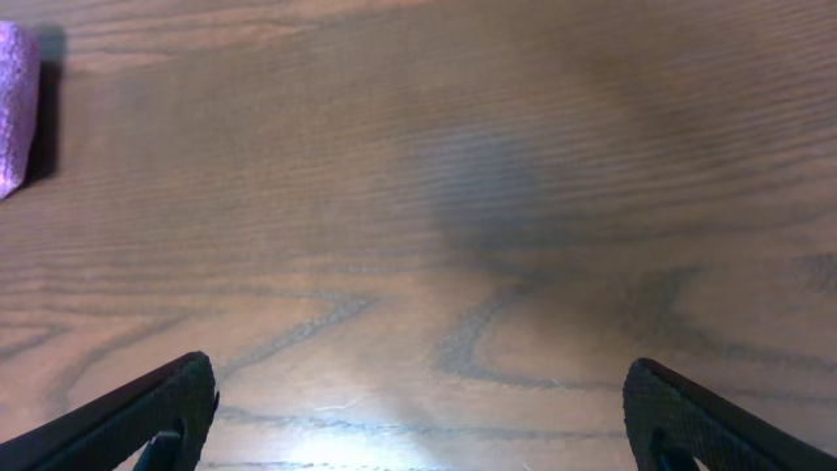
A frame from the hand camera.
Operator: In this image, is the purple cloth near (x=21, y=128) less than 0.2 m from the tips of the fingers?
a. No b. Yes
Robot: a
